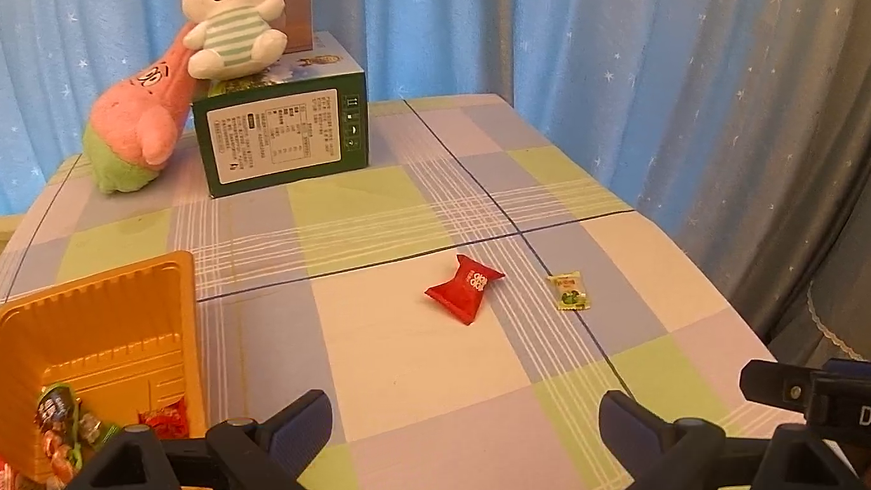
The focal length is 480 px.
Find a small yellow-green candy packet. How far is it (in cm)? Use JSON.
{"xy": [566, 291], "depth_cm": 42.8}
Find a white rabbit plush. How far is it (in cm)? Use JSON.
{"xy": [233, 18], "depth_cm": 41.9}
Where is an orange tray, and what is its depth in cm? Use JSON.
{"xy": [90, 318], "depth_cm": 31.1}
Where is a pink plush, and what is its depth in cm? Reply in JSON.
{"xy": [139, 124], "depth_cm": 45.6}
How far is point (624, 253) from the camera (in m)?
0.491
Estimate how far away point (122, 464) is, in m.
0.071
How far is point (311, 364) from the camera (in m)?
0.357
